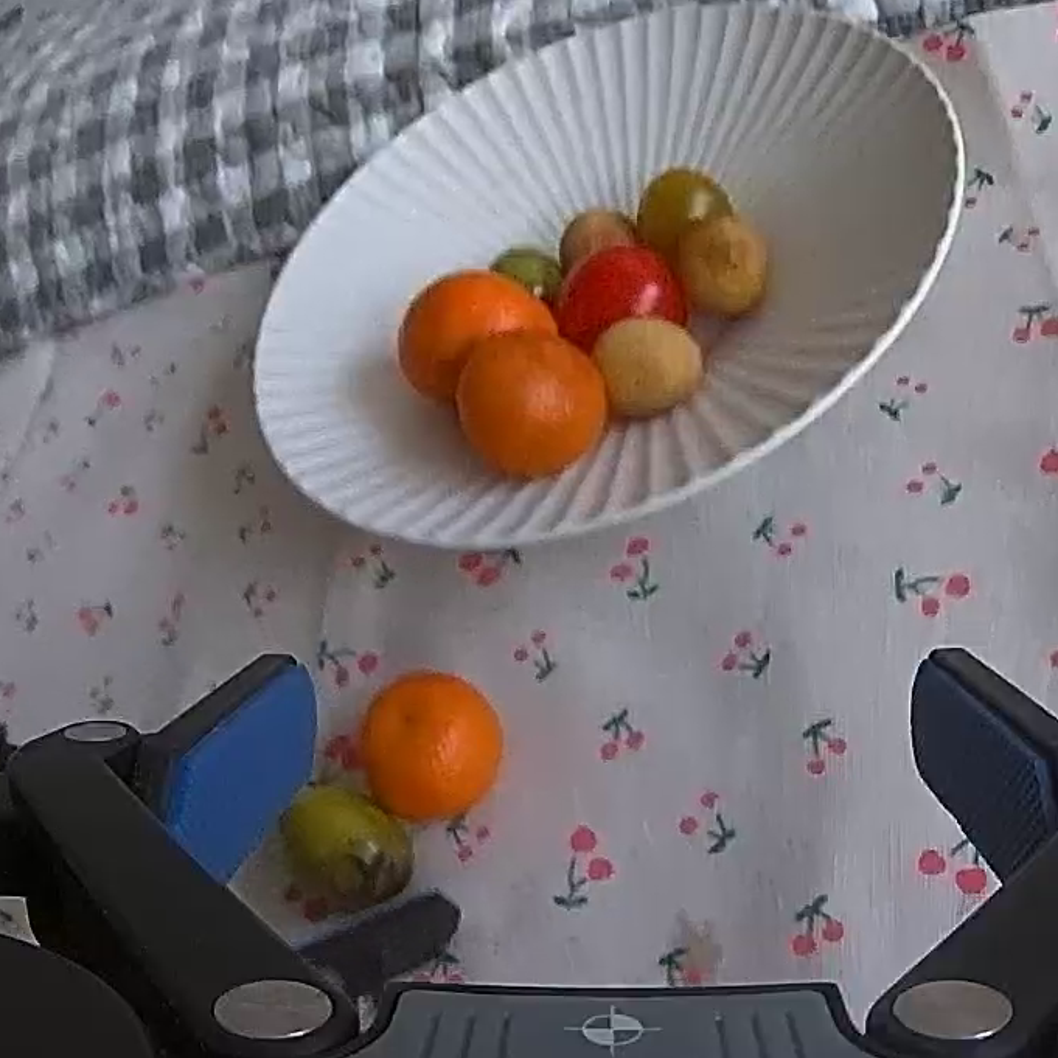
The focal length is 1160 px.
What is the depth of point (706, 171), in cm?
36.7
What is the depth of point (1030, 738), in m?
0.10
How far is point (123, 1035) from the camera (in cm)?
5.2
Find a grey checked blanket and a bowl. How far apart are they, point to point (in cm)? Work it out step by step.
Grey checked blanket: pixel (302, 2), depth ≈ 46.5 cm
Bowl: pixel (336, 313), depth ≈ 36.0 cm
Gap in the image plane ≈ 14.9 cm
Depth gap = 46.5 − 36.0 = 10.5 cm
Total distance = √(gap in the image plane² + depth gap²) = √(14.9² + 10.5²) = 18.2 cm
